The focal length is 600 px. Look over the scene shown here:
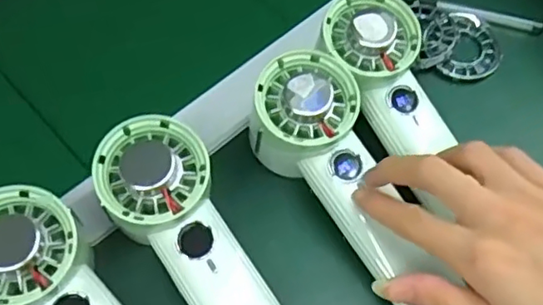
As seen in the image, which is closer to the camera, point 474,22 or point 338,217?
point 338,217

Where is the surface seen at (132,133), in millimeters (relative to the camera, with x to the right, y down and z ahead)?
(-79, -11, 345)

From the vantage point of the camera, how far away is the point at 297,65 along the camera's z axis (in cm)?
37.0

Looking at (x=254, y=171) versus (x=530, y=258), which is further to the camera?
(x=254, y=171)

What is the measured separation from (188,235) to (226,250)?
0.02 metres

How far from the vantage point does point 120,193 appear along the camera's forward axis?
1.119 feet

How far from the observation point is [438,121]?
1.263 feet

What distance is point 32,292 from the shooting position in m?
0.31

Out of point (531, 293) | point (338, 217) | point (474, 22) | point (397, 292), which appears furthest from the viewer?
point (474, 22)

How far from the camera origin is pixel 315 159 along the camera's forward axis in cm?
36.4

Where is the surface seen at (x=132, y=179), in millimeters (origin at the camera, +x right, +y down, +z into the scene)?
(-75, 15, 327)

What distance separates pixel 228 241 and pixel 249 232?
4.0 cm

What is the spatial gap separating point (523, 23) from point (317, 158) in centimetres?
21.3

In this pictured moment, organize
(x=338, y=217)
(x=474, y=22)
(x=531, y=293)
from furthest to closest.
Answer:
(x=474, y=22) > (x=338, y=217) > (x=531, y=293)

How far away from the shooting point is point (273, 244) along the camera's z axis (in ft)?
1.25

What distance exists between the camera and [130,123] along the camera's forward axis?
0.34m

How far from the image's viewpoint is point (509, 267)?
27.2 centimetres

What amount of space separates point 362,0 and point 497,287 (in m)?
0.20

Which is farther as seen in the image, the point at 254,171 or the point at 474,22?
the point at 474,22

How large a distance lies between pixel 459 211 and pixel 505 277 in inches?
1.63

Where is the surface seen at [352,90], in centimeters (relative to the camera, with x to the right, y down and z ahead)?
(4.9, -3.8, 36.4)

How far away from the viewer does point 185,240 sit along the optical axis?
336 millimetres

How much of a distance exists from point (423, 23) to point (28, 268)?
1.033ft
